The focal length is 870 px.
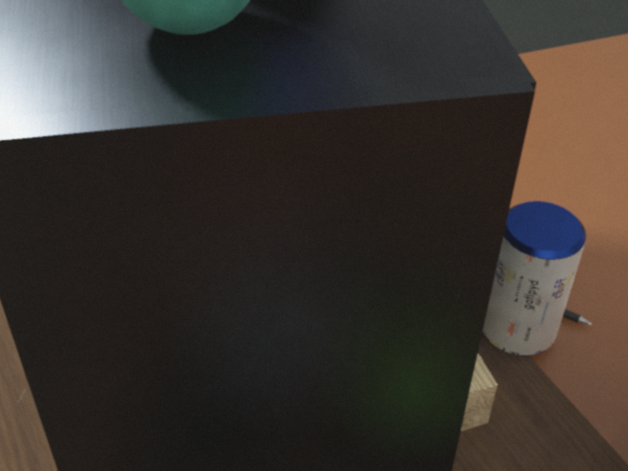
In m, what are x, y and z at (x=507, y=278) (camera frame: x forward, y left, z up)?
(0.683, -0.152, -0.034)

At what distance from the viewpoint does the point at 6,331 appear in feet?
2.452

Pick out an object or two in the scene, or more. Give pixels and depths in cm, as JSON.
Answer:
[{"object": "can", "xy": [533, 278], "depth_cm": 66.7}]

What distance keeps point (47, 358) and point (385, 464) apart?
0.739 feet

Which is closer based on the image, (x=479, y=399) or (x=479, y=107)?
(x=479, y=107)

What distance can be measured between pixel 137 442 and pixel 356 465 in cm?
13.7

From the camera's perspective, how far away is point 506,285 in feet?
2.255

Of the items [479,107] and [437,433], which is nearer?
[479,107]

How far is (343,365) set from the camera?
1.526 feet

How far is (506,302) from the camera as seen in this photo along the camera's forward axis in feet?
2.289

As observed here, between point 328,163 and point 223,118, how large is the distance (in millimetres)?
50

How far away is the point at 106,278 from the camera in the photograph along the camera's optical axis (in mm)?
391

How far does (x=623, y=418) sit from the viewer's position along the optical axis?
2.259ft

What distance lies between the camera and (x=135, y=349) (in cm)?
42.7

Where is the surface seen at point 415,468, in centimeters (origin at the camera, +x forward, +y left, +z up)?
(54.9, -6.4, -14.7)

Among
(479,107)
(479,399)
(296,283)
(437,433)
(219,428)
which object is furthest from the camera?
(479,399)

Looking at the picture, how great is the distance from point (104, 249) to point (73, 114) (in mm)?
63

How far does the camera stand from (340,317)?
0.438 m
